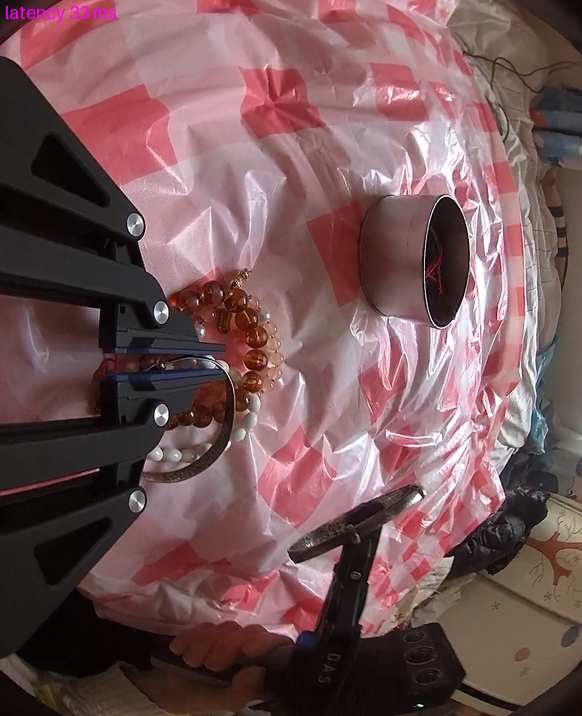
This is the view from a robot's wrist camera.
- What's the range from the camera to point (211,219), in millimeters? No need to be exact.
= 116
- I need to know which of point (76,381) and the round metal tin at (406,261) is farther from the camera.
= round metal tin at (406,261)
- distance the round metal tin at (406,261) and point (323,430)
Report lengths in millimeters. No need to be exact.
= 126
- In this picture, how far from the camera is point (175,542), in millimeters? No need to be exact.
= 128
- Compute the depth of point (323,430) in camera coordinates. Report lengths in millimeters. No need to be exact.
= 197
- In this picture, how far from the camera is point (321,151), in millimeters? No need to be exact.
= 137
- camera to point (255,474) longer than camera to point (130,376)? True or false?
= true
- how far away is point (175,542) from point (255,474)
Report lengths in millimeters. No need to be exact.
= 66
